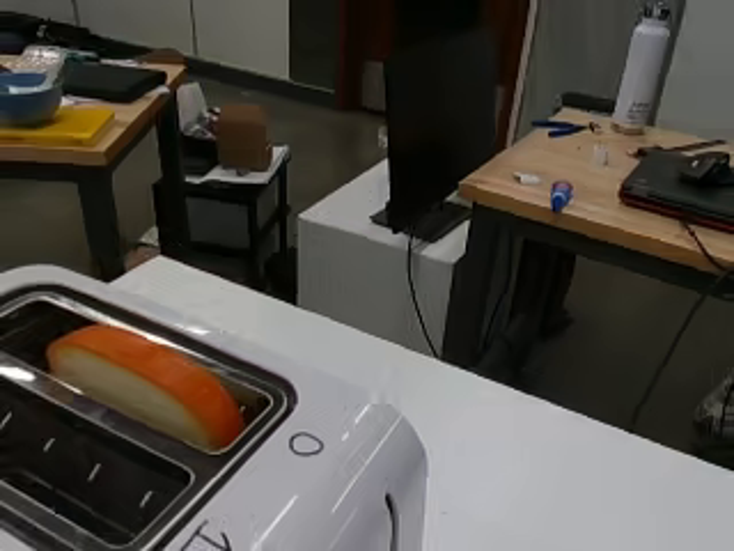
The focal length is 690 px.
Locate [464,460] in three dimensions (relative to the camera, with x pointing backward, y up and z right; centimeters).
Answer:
(-58.0, -15.4, 7.8)

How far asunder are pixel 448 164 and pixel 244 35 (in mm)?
2988

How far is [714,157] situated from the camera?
3.989ft

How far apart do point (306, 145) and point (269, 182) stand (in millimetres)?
1486

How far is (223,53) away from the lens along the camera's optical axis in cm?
417.5

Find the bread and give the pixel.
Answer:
(147, 384)

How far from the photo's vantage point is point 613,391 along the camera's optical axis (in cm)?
205.1

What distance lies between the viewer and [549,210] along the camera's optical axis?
3.851 ft

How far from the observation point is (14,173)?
1252mm

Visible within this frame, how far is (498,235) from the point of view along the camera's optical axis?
1.280 m

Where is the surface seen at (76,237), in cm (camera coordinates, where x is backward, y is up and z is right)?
(-266.7, 14.4, -111.5)

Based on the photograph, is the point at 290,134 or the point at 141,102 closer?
the point at 141,102

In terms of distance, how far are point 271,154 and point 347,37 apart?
6.060ft

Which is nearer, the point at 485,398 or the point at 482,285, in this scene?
the point at 485,398

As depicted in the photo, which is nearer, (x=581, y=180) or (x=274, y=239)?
(x=581, y=180)

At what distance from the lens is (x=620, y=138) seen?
1.486 m

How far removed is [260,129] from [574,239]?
109.6 centimetres

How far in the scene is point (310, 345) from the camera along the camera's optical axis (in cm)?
69.5
